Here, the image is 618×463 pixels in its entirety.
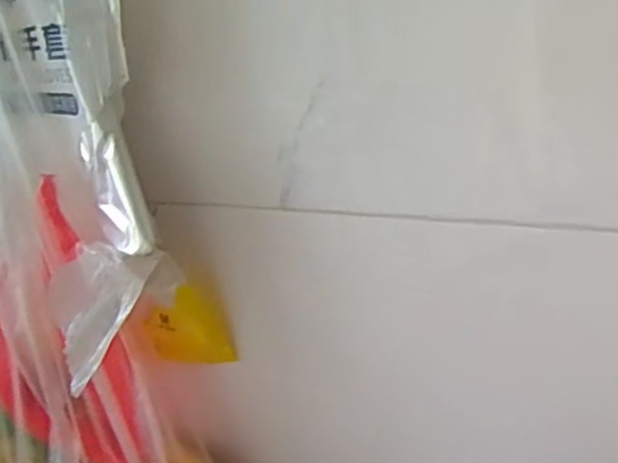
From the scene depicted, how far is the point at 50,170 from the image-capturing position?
1.129 feet

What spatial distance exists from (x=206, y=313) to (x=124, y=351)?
1.77 inches

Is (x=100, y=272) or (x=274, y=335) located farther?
(x=274, y=335)

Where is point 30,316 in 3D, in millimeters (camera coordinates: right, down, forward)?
(-141, 43, 355)

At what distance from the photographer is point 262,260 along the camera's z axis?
0.369m

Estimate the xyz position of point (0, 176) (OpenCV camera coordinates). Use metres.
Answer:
(-0.152, -0.027, 0.346)

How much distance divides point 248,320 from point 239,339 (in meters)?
0.011

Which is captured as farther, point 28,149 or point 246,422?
point 246,422

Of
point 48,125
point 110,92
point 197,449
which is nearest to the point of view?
point 110,92

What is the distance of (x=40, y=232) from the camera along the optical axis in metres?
0.343

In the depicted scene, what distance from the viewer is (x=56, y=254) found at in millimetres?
344

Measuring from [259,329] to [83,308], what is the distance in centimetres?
9.7

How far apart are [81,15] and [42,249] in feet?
0.378

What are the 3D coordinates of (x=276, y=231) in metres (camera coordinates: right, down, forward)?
(-0.017, 0.000, 0.364)

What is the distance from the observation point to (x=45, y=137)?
34.1cm

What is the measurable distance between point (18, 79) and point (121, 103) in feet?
0.212

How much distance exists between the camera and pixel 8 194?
1.141ft

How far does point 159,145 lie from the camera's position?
0.327 meters

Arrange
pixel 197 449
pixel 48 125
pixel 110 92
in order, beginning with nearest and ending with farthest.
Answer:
pixel 110 92, pixel 48 125, pixel 197 449

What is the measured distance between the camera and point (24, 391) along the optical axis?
38.1 cm

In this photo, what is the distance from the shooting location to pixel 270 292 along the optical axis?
0.378 metres

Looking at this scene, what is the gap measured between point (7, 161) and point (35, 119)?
1.00 inches

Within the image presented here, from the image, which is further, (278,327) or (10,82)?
(278,327)
